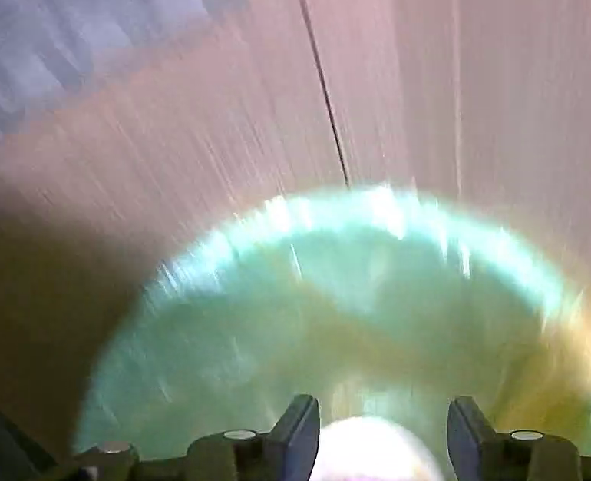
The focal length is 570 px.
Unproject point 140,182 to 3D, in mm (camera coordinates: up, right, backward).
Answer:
(35, -94, -336)

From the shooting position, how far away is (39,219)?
31.7 cm

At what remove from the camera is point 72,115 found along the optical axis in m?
0.283

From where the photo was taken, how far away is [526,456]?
88 millimetres

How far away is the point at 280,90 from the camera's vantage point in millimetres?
336

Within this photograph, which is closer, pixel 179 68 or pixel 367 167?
pixel 179 68

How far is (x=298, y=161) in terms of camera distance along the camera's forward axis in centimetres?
38.3

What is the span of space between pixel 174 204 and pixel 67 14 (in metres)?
0.150

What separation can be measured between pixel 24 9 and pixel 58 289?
0.192 metres

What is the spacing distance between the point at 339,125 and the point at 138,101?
0.455ft

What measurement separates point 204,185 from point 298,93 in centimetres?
8.3

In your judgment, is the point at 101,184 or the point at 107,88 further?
the point at 101,184

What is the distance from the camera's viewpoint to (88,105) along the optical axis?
28.4 centimetres

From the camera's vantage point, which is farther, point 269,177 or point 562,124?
point 269,177

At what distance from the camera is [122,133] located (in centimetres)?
30.7

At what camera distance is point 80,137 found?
29.5cm

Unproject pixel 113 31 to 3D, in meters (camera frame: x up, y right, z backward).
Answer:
(0.103, -0.092, -0.261)

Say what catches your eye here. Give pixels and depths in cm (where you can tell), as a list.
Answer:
- green trash bin (342,321)
- grey grille (66,13): 24.0 cm
